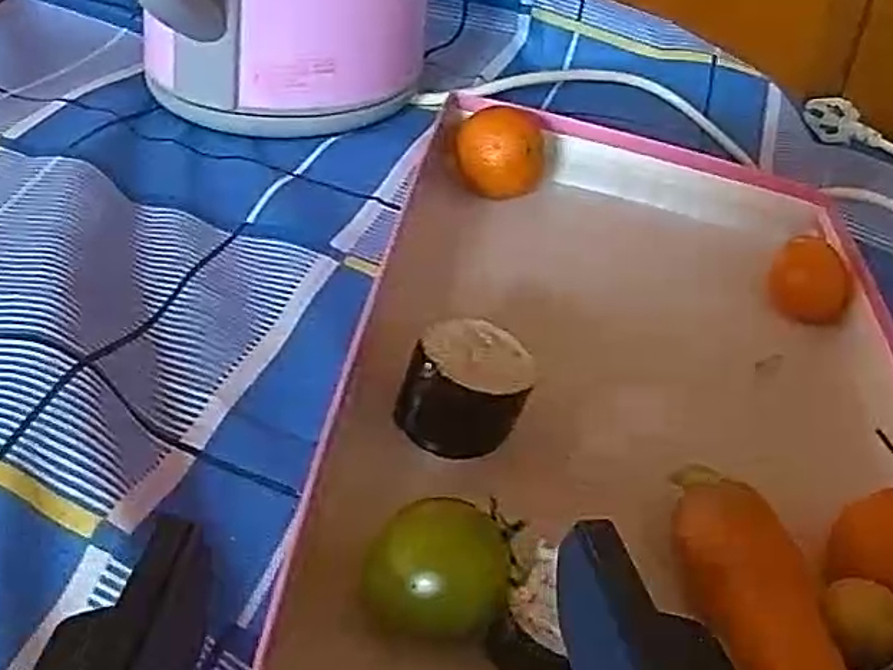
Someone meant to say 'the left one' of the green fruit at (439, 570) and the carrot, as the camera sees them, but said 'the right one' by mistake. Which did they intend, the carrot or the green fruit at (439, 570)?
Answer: the green fruit
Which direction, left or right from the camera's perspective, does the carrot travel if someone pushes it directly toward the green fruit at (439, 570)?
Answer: left
